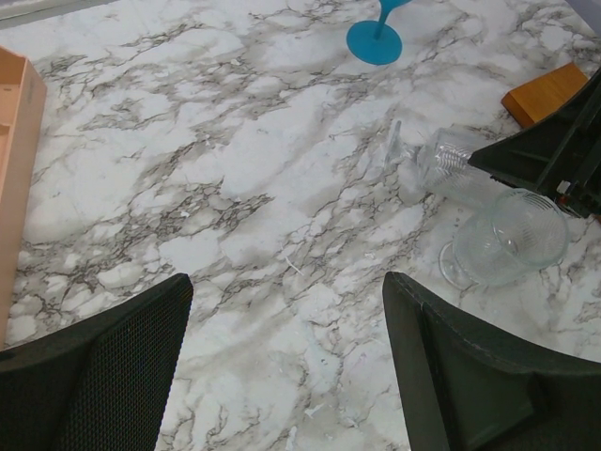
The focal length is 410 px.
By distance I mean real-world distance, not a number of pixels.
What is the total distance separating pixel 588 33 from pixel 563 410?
735 mm

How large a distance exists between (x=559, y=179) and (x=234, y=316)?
296mm

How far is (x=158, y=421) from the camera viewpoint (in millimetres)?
116

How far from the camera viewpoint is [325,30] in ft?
1.742

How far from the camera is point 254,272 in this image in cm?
39.8

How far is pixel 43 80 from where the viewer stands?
17.85 inches

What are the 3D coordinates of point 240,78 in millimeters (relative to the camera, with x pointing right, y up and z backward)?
(-71, 174, -485)

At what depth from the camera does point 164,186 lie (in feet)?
1.384

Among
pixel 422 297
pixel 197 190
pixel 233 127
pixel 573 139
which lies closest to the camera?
pixel 422 297

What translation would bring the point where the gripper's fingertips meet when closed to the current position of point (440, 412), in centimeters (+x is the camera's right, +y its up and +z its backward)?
(3.6, -2.1, 6.0)

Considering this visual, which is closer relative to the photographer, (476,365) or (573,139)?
(476,365)

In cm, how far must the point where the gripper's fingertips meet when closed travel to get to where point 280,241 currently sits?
26.5

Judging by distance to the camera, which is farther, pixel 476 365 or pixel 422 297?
pixel 422 297

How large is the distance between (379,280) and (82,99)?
14.88 inches

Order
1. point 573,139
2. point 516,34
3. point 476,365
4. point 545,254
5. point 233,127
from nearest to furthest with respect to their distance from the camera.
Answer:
point 476,365, point 573,139, point 545,254, point 233,127, point 516,34

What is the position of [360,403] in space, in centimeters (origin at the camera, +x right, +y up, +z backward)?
(5.4, -16.1, -36.4)

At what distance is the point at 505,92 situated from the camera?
52.7 cm

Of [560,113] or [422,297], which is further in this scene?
[560,113]

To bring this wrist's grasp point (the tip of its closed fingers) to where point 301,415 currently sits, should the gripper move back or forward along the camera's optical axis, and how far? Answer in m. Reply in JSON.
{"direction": "forward", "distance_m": 0.206}

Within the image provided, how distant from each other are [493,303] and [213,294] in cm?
28.3

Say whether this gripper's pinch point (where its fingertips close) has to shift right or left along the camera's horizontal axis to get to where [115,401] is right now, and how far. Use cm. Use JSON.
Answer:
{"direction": "left", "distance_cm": 3.6}

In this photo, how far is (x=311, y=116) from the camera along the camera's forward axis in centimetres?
47.6

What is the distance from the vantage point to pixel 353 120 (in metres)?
0.481

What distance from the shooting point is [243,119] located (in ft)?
1.521

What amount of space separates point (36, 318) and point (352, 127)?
374mm

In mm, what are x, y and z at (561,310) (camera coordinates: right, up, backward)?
(274, -90, -420)

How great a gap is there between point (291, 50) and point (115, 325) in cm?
48.4
